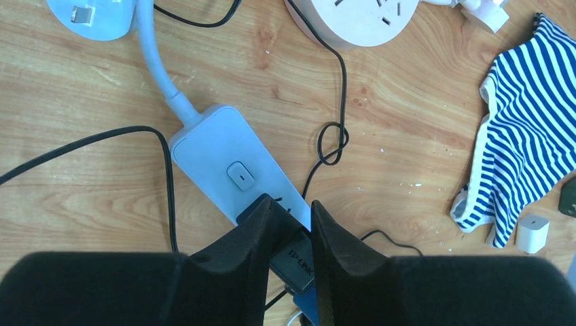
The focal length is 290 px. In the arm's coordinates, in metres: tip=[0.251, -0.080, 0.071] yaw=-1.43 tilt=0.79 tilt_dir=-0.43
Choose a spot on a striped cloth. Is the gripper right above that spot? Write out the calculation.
Striped cloth: pixel (524, 151)
Where the gripper would land: (263, 183)
Error right in the picture ≈ 0.360 m
Error up in the picture ≈ -0.008 m (measured parallel to the ground, though from here the point appears above the landing spot)
Picture right, in the arm's axes = (cos(yaw), sin(yaw)) = (cos(-1.43), sin(-1.43)) = (0.140, -0.990)
Picture up, in the arm's axes = (-sin(yaw), cos(yaw)) = (0.990, 0.140)
Move = error right · picture right + error up · picture up = 0.360 · (0.140, -0.990) + (-0.008) · (0.990, 0.140) = (0.042, -0.358) m
New position = tip + move = (0.251, -0.080) + (0.042, -0.358) = (0.293, -0.438) m
Distance to move = √(0.042² + (-0.358)²) = 0.360 m
Lined up (within 0.02 m)? 0.360 ≥ 0.02, so no
